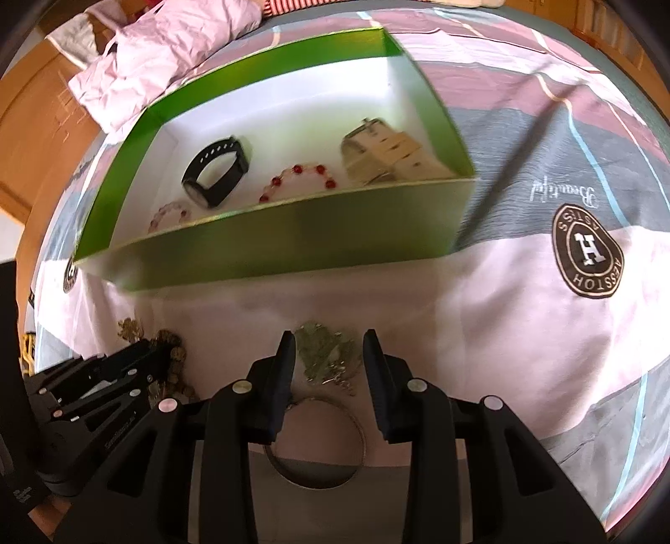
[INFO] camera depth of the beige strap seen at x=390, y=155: 4 inches
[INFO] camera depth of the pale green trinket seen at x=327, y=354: 6 inches
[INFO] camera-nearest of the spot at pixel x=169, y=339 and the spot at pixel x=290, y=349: The spot at pixel x=290, y=349
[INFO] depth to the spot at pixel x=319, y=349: 6 inches
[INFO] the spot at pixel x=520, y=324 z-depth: 5 inches
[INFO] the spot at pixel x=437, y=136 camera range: 5 inches
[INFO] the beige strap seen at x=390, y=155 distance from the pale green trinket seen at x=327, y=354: 4 inches
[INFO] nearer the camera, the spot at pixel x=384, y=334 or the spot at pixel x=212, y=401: The spot at pixel x=212, y=401
